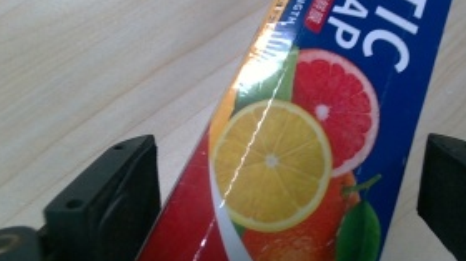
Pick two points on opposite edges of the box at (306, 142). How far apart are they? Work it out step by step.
Real size: about 4.9 cm
Opposite edges: (222, 100), (399, 190)
Size in pixels = sqrt((399 - 222)^2 + (190 - 100)^2) = 199 px
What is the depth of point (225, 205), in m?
0.080
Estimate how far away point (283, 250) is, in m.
0.078
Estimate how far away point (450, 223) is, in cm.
8.2
